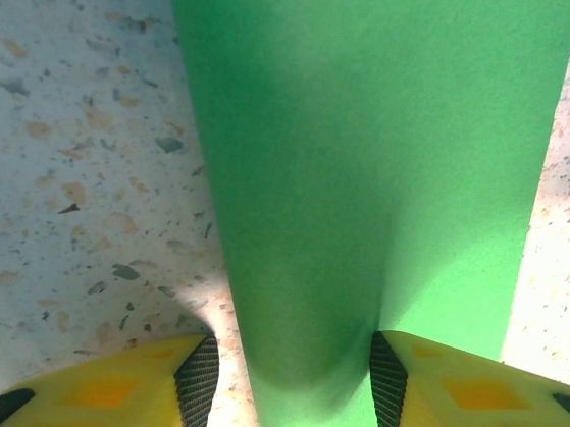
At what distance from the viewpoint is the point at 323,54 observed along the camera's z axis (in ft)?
0.226

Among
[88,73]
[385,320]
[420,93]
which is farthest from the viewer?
[385,320]

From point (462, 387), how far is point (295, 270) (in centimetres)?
3.8

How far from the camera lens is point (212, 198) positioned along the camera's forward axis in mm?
75

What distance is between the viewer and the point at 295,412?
0.352ft

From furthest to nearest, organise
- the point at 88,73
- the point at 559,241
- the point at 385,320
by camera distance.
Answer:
the point at 559,241 > the point at 385,320 > the point at 88,73

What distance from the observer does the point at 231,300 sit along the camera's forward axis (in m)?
0.089

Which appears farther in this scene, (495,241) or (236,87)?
(495,241)

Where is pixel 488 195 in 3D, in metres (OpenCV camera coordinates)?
(0.052, -0.005, 0.100)

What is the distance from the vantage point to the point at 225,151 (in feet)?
0.231

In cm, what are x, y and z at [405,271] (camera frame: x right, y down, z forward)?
(3.0, 1.5, 10.0)

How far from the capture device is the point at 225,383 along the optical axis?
0.326 feet

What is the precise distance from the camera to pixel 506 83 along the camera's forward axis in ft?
0.284

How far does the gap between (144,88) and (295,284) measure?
0.050 m

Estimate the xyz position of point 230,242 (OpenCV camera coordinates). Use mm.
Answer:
(-11, 6, 79)

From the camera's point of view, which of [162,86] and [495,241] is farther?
[495,241]

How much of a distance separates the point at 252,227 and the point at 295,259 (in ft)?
0.042

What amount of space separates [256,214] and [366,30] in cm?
3.9

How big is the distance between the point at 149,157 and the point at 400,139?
50 millimetres

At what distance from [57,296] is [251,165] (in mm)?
43

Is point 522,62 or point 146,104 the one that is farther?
point 522,62

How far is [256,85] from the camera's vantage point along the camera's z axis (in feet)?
0.220

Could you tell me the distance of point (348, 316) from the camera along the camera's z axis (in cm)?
9.8
